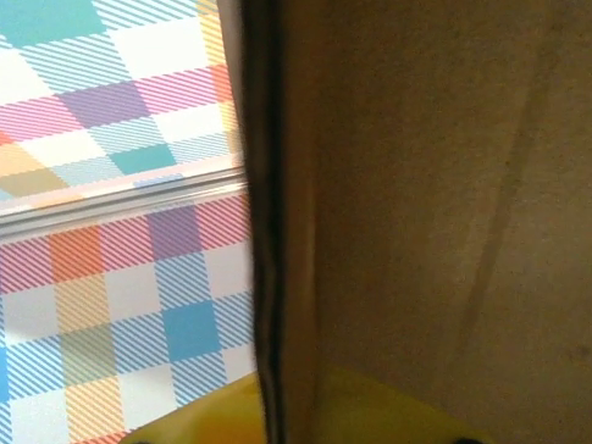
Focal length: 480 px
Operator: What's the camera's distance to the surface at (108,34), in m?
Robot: The surface at (108,34) sits about 0.455m away.
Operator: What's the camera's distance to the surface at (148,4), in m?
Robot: The surface at (148,4) sits about 0.429m away.
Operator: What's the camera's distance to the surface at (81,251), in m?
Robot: The surface at (81,251) sits about 0.844m away.
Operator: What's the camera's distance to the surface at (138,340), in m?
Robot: The surface at (138,340) sits about 0.811m away.
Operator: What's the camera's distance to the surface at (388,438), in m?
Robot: The surface at (388,438) sits about 0.070m away.
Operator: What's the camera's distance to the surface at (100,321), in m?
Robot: The surface at (100,321) sits about 0.817m away.
